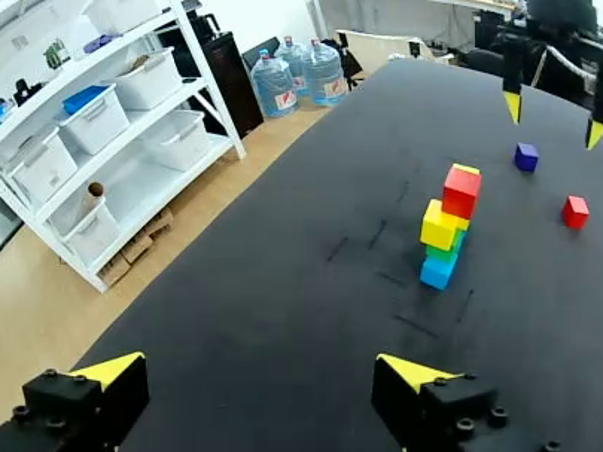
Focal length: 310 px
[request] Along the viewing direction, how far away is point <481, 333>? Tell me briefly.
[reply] Roughly 26.4 centimeters.
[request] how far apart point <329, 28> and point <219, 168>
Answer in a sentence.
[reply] That's roughly 164.6 centimeters.
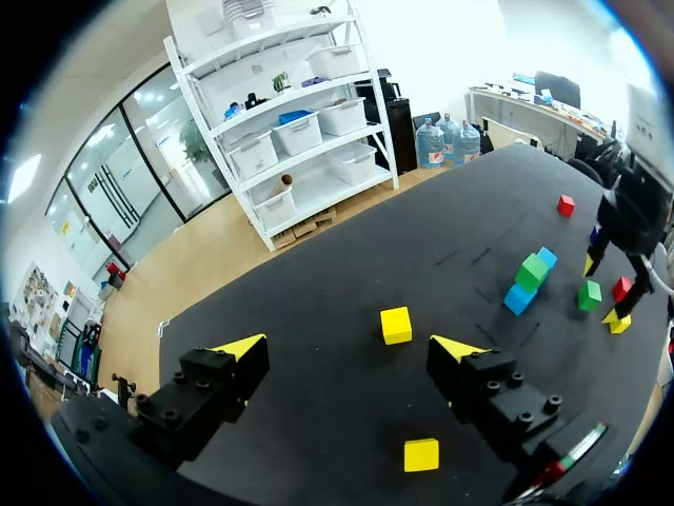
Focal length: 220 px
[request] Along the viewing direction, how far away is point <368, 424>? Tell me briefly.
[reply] Roughly 17.9 centimeters.
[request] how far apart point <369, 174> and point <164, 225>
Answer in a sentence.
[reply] That's roughly 270.3 centimeters.
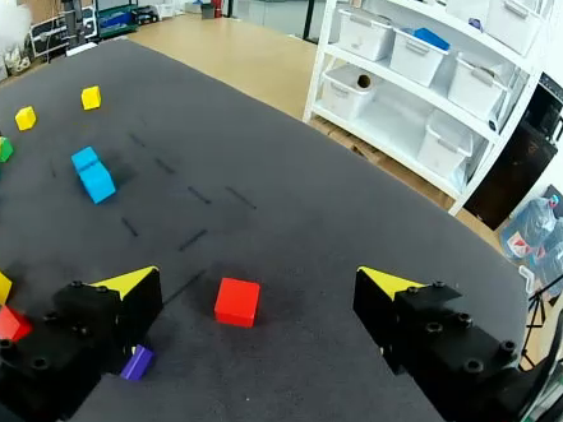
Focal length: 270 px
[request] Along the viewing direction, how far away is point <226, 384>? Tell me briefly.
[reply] Roughly 17.9 centimeters.
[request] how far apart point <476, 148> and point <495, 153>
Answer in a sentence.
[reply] That's roughly 32.4 centimeters.
